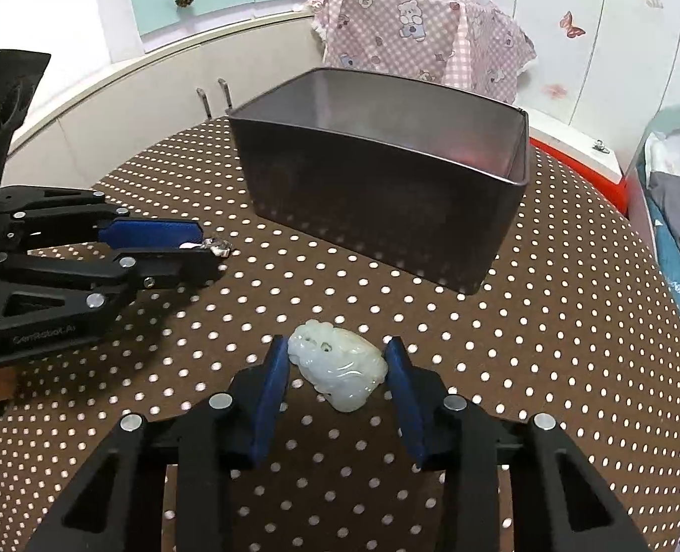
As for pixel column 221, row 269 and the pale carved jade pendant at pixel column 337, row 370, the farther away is pixel column 221, row 269.
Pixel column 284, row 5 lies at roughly 0.70 metres from the camera.
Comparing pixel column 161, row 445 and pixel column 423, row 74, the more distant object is pixel column 423, row 74.
